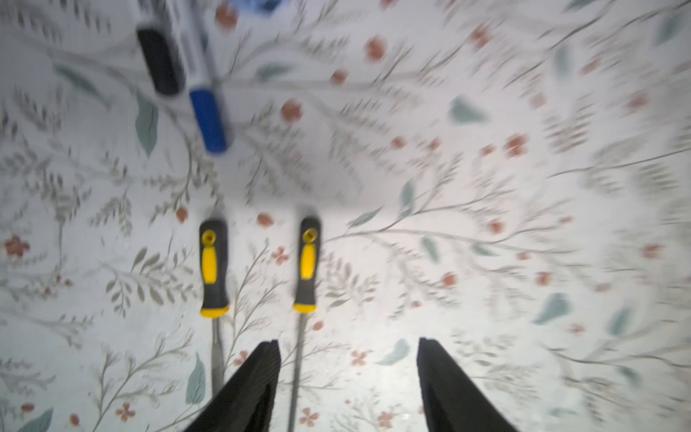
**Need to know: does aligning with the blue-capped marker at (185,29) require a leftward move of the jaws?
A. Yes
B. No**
A. Yes

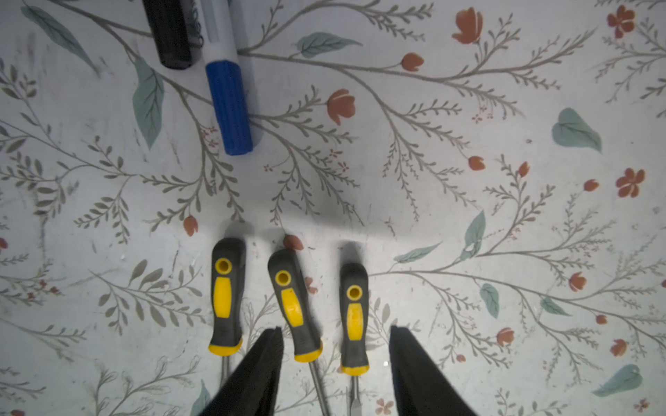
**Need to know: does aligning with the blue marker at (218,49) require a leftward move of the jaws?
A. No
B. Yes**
B. Yes

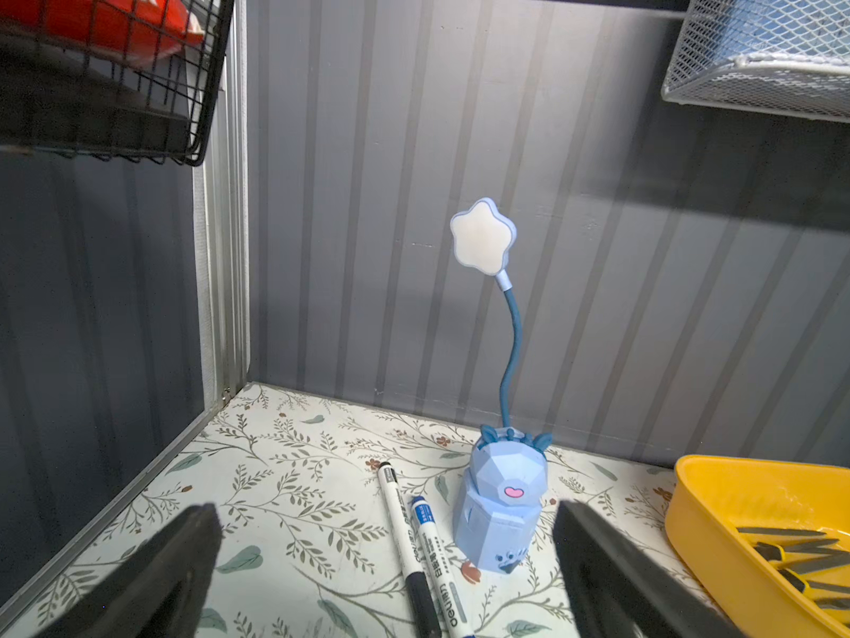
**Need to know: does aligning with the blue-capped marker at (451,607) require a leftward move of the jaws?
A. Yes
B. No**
B. No

